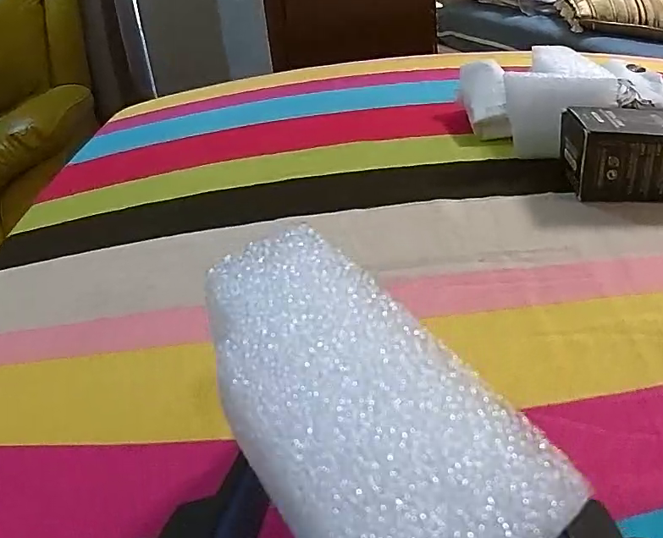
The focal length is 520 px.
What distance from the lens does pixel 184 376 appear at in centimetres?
17.6

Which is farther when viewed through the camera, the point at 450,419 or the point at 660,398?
the point at 660,398

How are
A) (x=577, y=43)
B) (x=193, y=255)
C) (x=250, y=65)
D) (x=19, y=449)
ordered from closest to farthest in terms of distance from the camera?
(x=19, y=449), (x=193, y=255), (x=577, y=43), (x=250, y=65)

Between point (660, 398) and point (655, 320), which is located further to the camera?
point (655, 320)

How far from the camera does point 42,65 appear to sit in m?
1.23

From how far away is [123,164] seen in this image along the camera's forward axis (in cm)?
36.9

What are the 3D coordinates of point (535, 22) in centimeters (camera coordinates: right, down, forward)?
(59.8, -77.9, 138.5)

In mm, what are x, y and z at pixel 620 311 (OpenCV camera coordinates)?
(106, 14, 170)

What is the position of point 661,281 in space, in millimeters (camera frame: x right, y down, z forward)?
(133, 2, 180)

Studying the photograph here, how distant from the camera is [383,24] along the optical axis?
2.526ft

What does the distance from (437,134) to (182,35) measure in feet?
4.52

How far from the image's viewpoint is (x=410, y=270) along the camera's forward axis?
8.14 inches

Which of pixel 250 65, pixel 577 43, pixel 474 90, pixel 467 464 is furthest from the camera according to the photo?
pixel 250 65

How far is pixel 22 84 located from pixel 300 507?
154.4 cm

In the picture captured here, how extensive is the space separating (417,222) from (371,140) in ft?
0.35

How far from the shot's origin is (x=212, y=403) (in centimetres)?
16.4

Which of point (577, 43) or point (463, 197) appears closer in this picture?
point (463, 197)

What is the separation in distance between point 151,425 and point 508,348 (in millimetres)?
122

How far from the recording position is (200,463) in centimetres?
14.5

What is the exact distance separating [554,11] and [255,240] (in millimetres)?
1605

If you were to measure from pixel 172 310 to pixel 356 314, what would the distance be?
0.457ft

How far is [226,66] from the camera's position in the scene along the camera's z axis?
1.50 metres

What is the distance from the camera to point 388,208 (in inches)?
9.84
